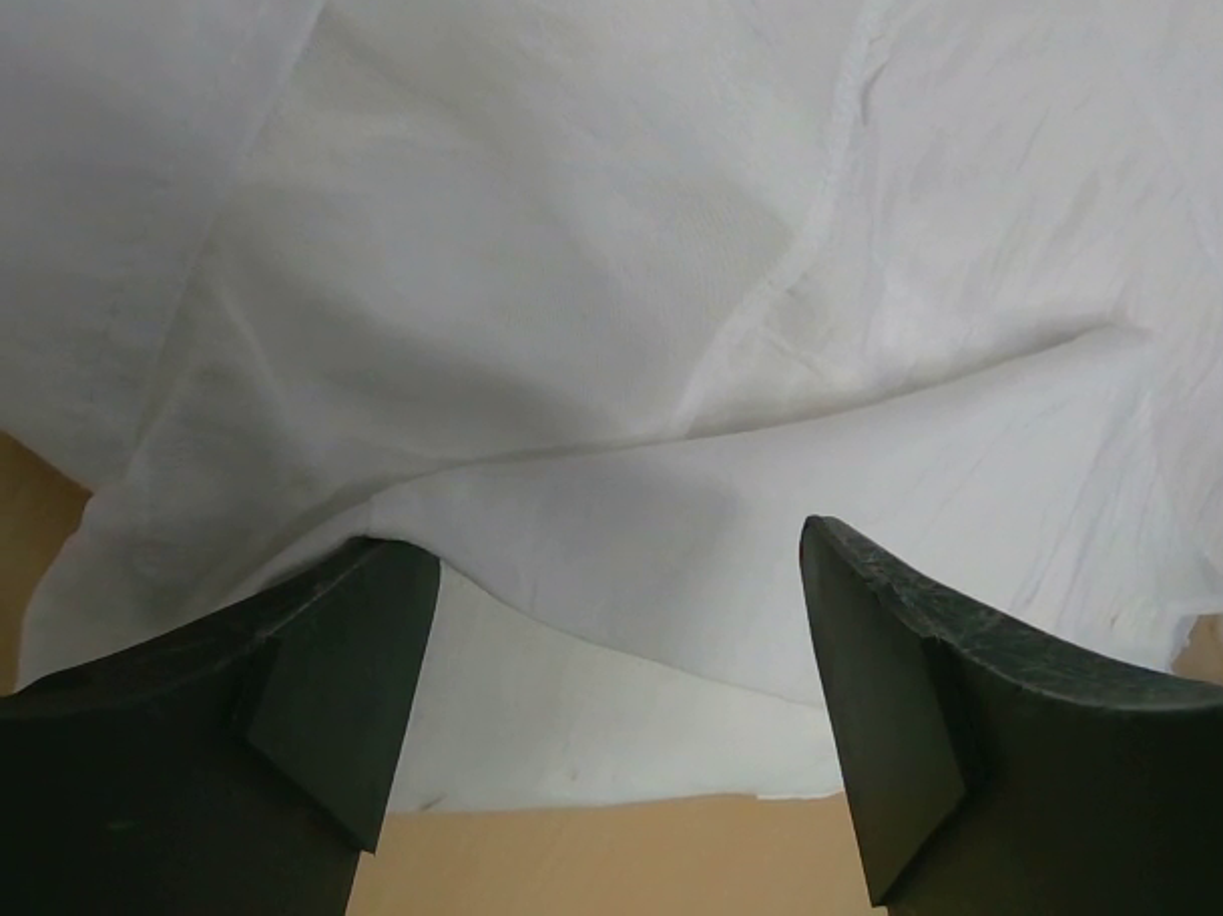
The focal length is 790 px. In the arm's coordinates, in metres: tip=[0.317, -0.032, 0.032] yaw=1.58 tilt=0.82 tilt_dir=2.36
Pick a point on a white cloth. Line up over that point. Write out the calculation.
White cloth: at (591, 248)
Where the gripper would land: (562, 497)
Error right in the image ≈ 0.008 m
Error up in the image ≈ 0.051 m
Image right, in the arm's axes = (cos(yaw), sin(yaw)) = (cos(1.58), sin(1.58)) = (-0.009, 1.000)
Image up, in the arm's axes = (-sin(yaw), cos(yaw)) = (-1.000, -0.009)
Move = error right · image right + error up · image up = 0.008 · (-0.009, 1.000) + 0.051 · (-1.000, -0.009) = (-0.051, 0.008) m
Target = tip + move = (0.317, -0.032) + (-0.051, 0.008) = (0.266, -0.024) m
Length of the move = √((-0.051)² + 0.008²) = 0.052 m
Already lined up (within 0.02 m)? 0.052 ≥ 0.02, so no
